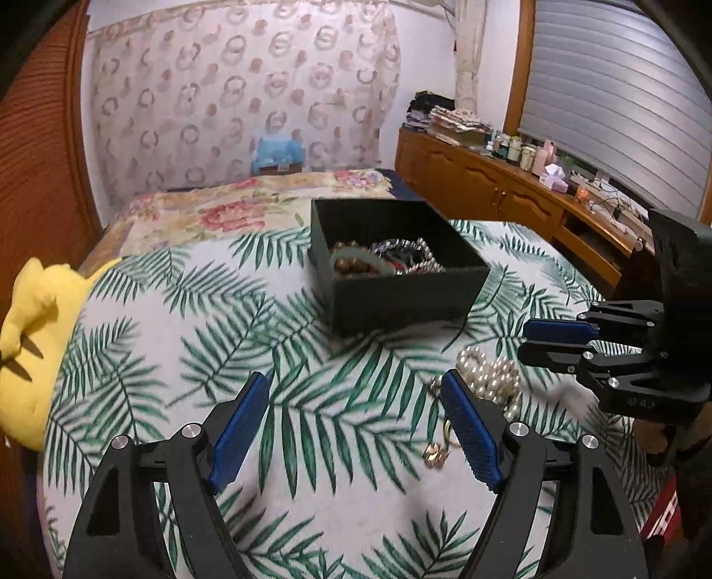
> Pixel (x=201, y=161) — depth, in cm?
approx. 154 cm
> Looking at this photo, would you say pixel (x=333, y=71) is nearer to the camera than pixel (x=174, y=280)?
nope
> Find which of pixel (x=370, y=337) and pixel (x=408, y=135) lies farther from the camera.
pixel (x=408, y=135)
> Between pixel (x=333, y=71) and pixel (x=316, y=105), what's the distance, in cm?
approx. 31 cm
> camera distance: pixel (x=316, y=105) less than pixel (x=124, y=275)?
nope
> How far is pixel (x=124, y=275) from pixel (x=174, y=280), in cm?
approx. 8 cm
